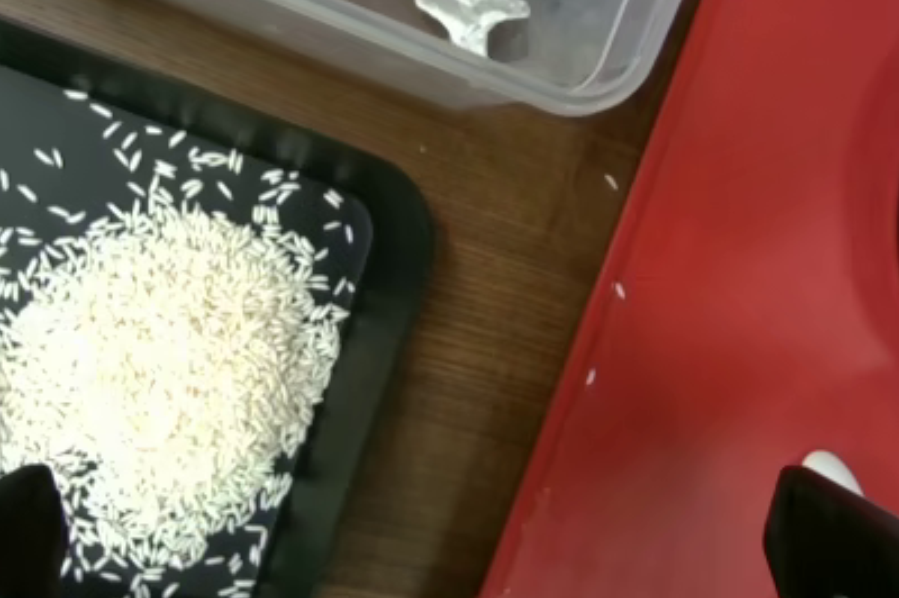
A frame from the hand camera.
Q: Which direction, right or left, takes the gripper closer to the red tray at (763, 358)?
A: right
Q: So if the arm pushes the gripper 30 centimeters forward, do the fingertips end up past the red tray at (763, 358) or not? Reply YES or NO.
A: YES
